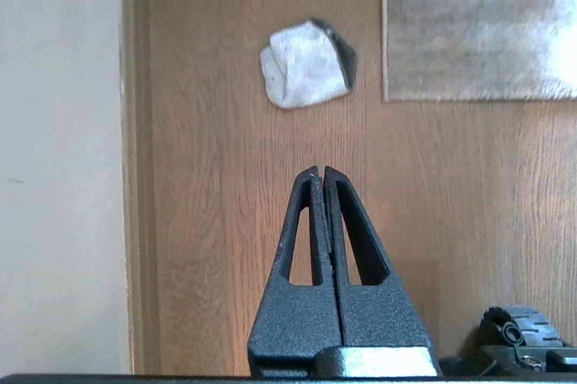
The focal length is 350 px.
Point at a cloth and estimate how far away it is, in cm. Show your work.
Location: (304, 67)
Edge pixels: (262, 76), (354, 49)
Size in the image = √((354 - 262)² + (76 - 49)²) = 96 px
Real size ≈ 16.2 cm
Depth = focal length × real size / size in the image = 350 × 16.2 / 96 = 59.1 cm
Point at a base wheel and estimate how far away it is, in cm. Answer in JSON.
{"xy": [521, 326], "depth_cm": 50.2}
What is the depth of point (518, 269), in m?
0.605
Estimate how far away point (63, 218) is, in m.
0.402
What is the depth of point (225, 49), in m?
0.595
